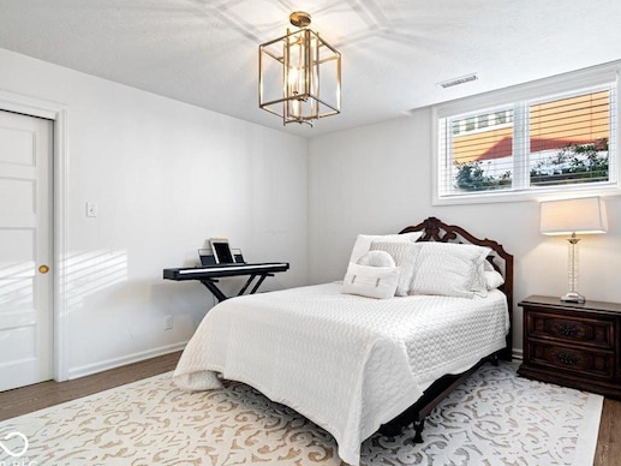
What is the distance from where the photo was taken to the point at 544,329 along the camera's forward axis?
2718 mm

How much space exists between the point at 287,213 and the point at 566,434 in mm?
3533

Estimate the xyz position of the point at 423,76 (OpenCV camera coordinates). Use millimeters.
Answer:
(936, -1291, 3042)

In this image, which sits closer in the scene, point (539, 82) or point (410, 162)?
point (539, 82)

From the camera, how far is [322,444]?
1934 millimetres

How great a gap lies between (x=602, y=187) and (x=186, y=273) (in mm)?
3415

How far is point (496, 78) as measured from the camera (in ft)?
10.0

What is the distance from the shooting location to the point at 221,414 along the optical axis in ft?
7.53

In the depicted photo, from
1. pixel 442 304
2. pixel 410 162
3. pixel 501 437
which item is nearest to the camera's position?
pixel 501 437

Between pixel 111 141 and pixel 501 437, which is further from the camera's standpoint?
pixel 111 141

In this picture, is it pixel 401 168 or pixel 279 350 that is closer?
pixel 279 350

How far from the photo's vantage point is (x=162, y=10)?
7.23 ft

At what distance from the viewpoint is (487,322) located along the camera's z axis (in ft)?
8.70

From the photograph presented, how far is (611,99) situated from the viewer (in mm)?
2873

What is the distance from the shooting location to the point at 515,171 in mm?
3353

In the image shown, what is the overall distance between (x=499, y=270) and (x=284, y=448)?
8.00 feet

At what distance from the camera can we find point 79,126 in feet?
10.1

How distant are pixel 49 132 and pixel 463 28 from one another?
310 cm

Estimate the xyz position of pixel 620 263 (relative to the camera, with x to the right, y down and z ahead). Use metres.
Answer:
(2.38, 0.23, 2.76)

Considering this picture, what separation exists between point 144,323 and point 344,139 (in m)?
2.98

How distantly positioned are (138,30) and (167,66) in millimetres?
513

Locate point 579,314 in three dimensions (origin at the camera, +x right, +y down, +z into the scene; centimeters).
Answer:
(189, 57, 254)

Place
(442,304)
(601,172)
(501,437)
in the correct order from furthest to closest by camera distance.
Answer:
(601,172) → (442,304) → (501,437)
